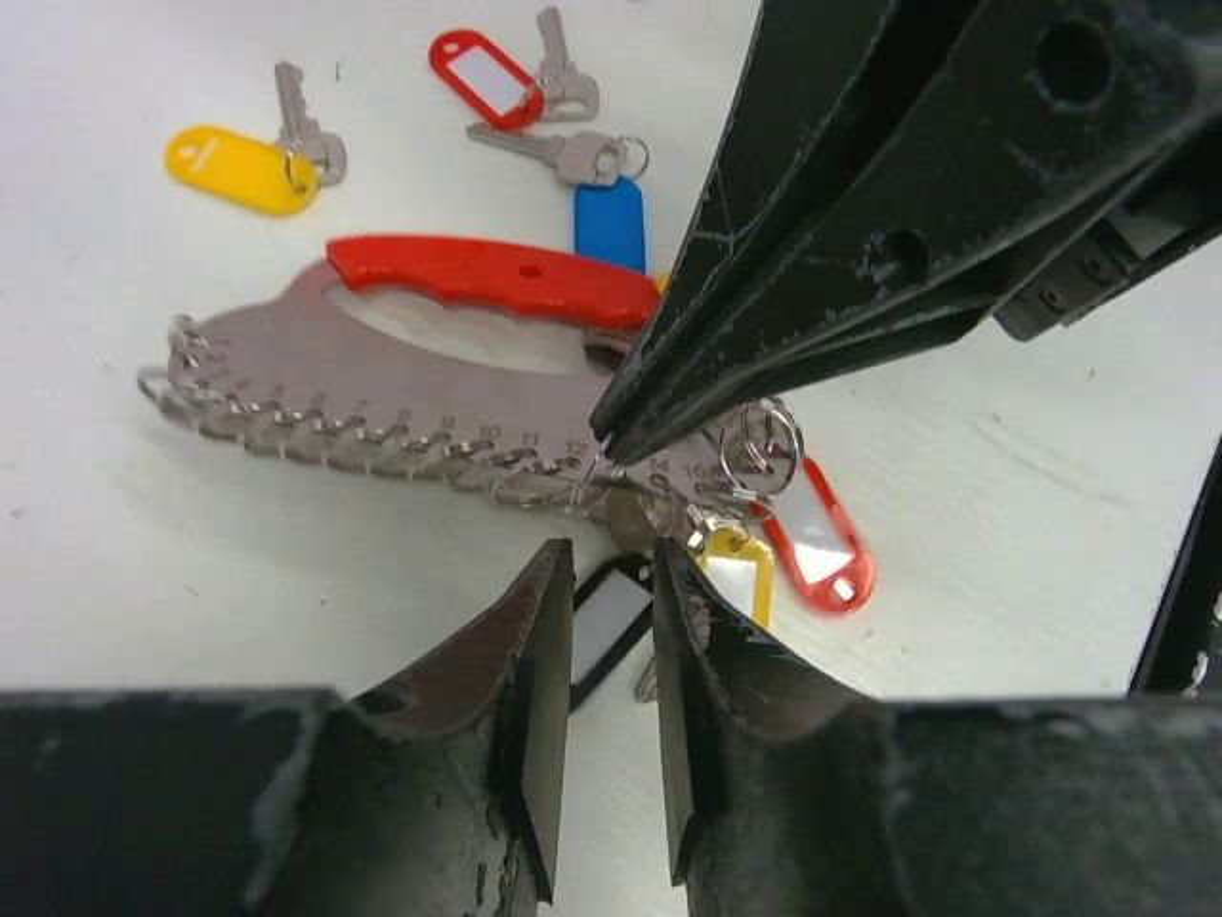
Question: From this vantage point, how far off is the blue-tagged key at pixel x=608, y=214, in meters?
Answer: Roughly 0.236 m from the viewpoint.

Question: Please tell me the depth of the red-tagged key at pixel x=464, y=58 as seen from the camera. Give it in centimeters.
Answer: Around 25.4 cm.

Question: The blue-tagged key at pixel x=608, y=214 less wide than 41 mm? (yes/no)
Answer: Yes

